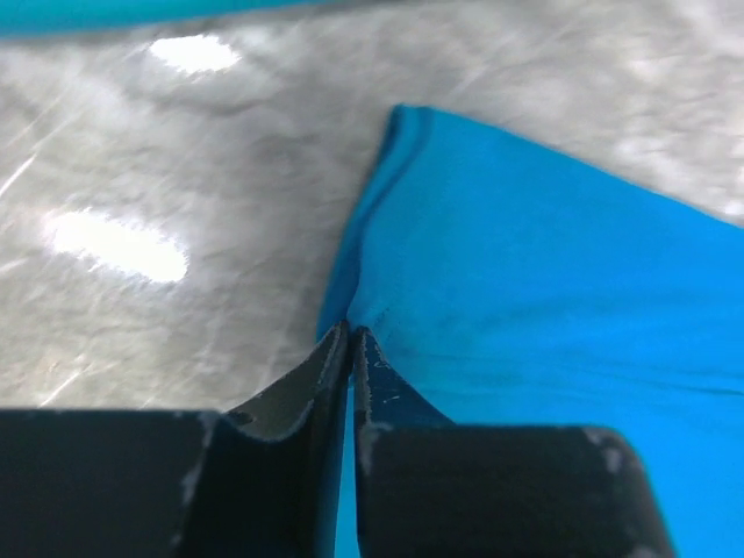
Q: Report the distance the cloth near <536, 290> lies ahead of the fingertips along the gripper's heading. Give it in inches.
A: About 1.2 in, forward only.
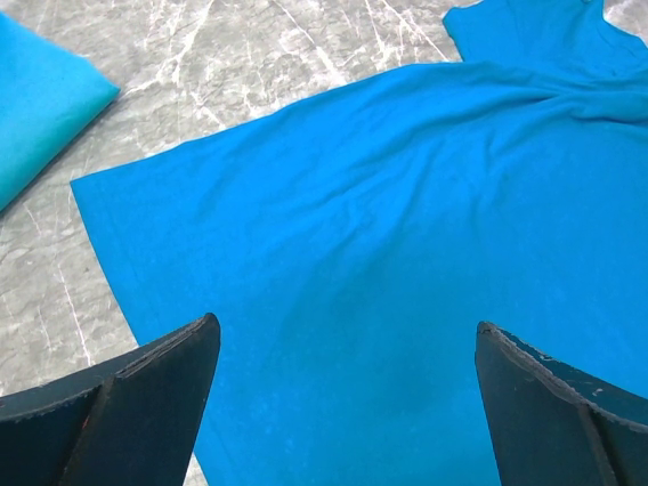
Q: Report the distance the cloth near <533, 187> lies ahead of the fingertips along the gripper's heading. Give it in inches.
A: About 9.3 in, forward only.
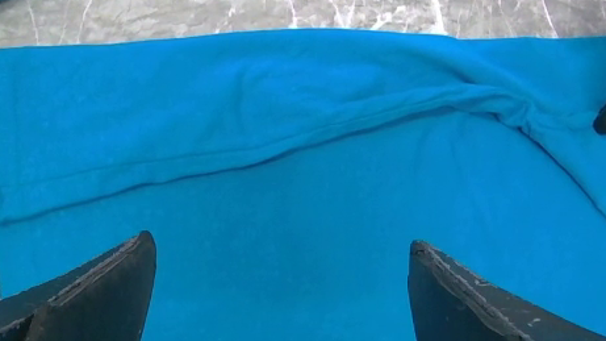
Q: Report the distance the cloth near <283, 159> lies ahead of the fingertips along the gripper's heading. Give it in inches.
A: About 6.0 in, forward only.
